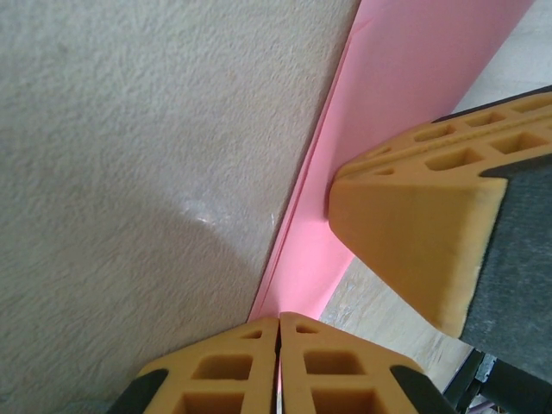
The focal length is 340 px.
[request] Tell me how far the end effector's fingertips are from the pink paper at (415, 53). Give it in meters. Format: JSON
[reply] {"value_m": 0.088}
